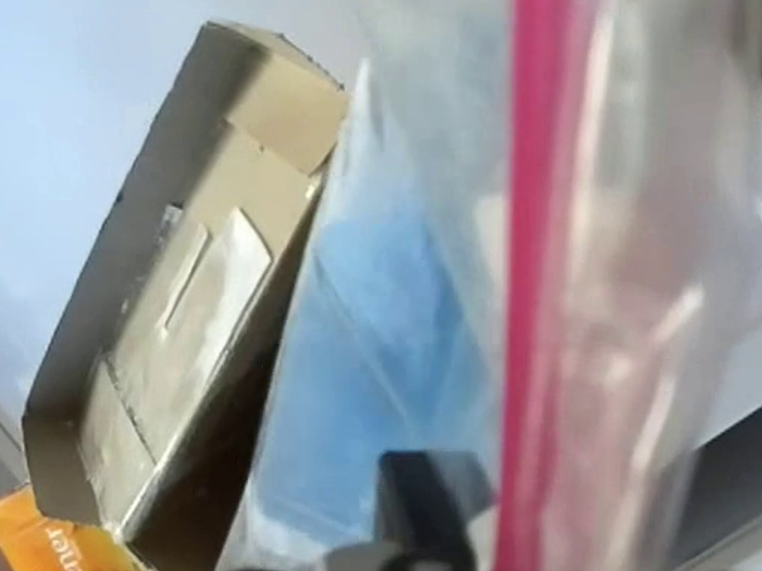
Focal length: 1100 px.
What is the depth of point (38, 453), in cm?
56.9
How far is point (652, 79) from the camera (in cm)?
10.6
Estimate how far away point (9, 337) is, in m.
0.767
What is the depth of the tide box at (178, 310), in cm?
50.7
